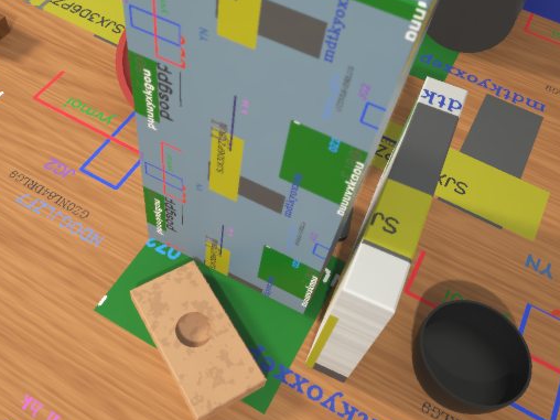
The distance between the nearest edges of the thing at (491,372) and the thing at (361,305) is 2.0 centimetres.
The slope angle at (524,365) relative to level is 86°.
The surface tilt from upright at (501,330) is 5°.
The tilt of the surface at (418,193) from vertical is 90°.
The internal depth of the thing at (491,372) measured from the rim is 1.4 centimetres.
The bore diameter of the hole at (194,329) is 1.5 centimetres.
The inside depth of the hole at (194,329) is 0.4 centimetres.
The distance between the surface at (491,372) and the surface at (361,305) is 9.5 centimetres.
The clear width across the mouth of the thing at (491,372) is 4.2 centimetres.
